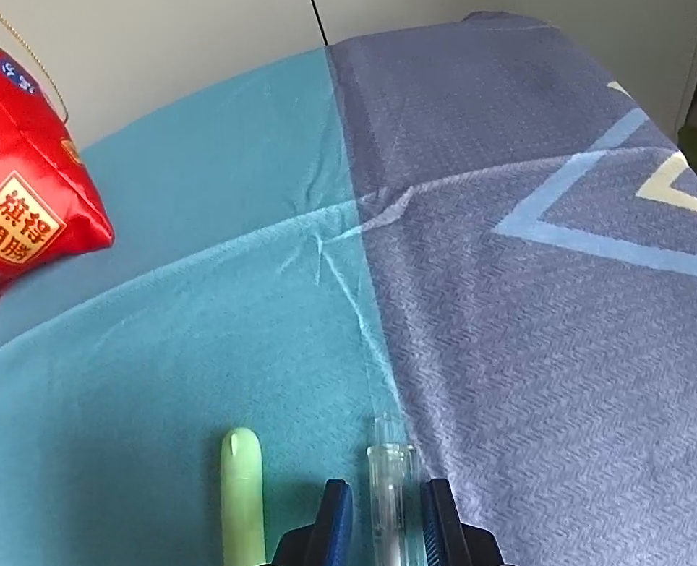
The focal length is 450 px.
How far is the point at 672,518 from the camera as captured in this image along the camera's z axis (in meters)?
0.091

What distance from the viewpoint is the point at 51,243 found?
0.208 m

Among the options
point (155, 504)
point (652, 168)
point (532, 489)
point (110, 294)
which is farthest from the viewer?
point (110, 294)

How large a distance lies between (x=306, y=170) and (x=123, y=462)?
0.150 meters

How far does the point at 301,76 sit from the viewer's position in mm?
267

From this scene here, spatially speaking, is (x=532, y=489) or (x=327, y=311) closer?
(x=532, y=489)

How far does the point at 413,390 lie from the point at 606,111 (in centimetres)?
17.2

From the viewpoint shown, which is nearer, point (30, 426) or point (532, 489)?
point (532, 489)

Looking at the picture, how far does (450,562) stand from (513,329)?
0.276 ft

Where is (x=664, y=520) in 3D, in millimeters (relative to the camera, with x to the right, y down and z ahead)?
(93, 65, 92)

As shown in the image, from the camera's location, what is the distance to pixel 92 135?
0.493m

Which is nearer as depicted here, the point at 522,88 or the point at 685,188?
the point at 685,188

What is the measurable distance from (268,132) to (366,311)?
0.134 meters

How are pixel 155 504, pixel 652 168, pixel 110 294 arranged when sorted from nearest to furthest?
pixel 155 504 → pixel 652 168 → pixel 110 294

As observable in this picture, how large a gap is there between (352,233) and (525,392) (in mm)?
89

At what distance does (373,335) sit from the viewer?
0.491ft

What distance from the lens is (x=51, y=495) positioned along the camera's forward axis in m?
0.149

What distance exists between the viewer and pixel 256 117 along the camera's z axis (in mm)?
250

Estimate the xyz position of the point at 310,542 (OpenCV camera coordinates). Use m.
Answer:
(-0.009, 0.055, 0.084)

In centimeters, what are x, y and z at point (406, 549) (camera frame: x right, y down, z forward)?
(1.6, 7.4, 10.8)

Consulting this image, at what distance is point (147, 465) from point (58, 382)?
0.078m

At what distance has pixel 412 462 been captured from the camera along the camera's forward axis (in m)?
0.123

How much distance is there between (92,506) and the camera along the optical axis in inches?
5.58
